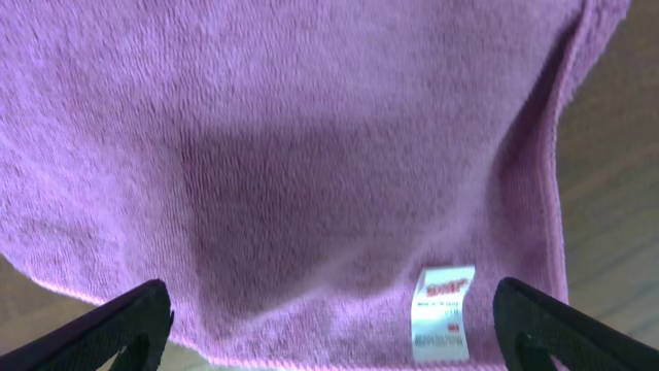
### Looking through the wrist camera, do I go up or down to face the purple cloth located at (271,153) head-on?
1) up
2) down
1

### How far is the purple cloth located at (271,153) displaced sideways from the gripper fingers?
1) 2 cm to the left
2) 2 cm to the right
1

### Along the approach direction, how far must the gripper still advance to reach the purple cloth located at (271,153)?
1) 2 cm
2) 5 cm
2

